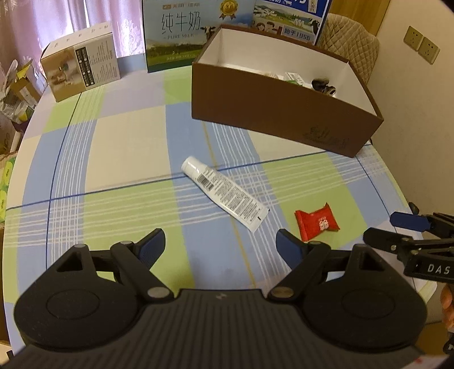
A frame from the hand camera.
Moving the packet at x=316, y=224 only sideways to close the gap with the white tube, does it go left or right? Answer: left
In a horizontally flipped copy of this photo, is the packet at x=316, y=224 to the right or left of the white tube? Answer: left
